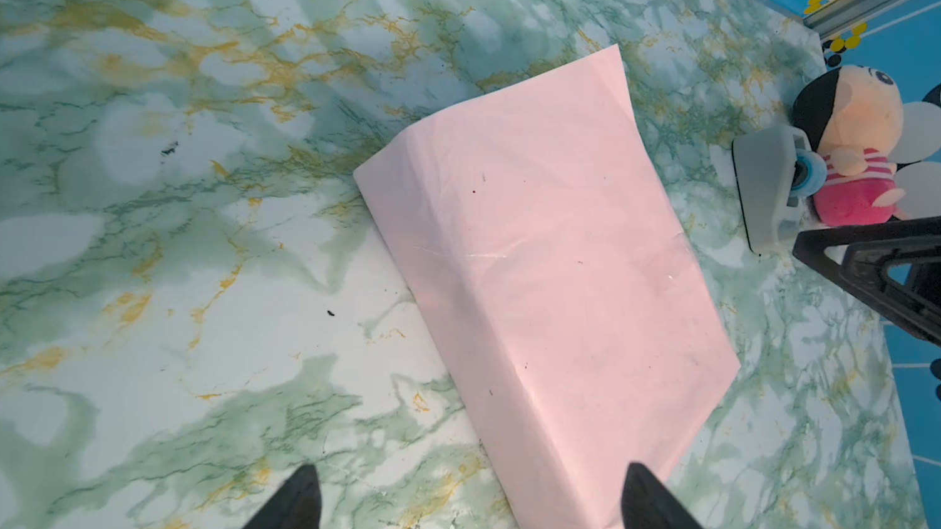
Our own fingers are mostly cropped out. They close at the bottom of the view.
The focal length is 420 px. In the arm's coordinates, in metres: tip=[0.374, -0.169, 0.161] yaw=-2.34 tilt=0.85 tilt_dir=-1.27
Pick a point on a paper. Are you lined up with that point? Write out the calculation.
Paper: at (545, 298)
Spot straight below the gripper: (330, 415)
Offset right in the image ~ 0.080 m
Offset up in the image ~ 0.052 m
Image right, in the arm's axes = (cos(yaw), sin(yaw)) = (cos(-2.34), sin(-2.34)) = (-0.696, -0.718)
Image up, in the arm's axes = (-sin(yaw), cos(yaw)) = (0.718, -0.696)
Move = offset right * image right + offset up * image up = 0.080 * (-0.696, -0.718) + 0.052 * (0.718, -0.696) = (-0.018, -0.094) m
New position = tip + move = (0.374, -0.169) + (-0.018, -0.094) = (0.356, -0.263) m
Length of the move = sqrt((-0.018)**2 + (-0.094)**2) = 0.096 m
Lined up (within 0.02 m)? 0.096 >= 0.02, so no
